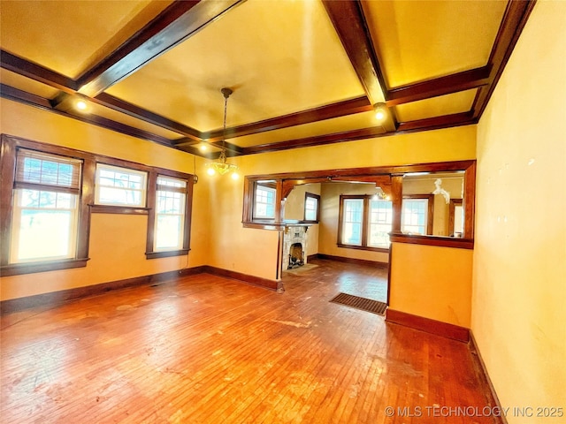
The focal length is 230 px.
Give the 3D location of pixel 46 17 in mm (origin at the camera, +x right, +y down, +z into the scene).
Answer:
(-1867, -1539, 1843)

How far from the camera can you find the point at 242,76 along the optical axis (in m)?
2.49

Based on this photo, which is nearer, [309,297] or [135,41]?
[135,41]

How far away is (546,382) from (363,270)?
18.5 ft

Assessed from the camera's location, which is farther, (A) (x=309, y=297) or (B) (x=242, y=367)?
(A) (x=309, y=297)

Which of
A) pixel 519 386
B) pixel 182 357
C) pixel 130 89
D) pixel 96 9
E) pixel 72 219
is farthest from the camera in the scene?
pixel 72 219

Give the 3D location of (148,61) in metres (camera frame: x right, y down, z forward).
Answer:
(-1.25, -1.40, 2.16)

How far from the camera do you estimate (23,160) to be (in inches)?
125

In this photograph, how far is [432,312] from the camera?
3.10 metres

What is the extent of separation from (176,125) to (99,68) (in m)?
1.54

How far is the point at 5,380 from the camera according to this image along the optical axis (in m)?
1.89

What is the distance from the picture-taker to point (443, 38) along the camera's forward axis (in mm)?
1836

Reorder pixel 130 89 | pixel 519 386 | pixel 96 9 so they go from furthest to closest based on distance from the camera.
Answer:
pixel 130 89
pixel 96 9
pixel 519 386

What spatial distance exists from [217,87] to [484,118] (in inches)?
120

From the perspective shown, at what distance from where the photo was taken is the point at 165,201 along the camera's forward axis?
4.91m

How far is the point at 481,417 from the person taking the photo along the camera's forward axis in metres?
1.77

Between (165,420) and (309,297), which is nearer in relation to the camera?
(165,420)

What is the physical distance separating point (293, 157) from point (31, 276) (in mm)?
4378

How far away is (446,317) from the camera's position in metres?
3.00

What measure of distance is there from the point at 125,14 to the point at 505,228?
336 centimetres

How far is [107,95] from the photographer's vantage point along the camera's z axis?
304cm

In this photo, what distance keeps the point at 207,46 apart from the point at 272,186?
168 inches

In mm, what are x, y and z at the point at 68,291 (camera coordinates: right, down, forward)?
(-3267, 1206, 3557)
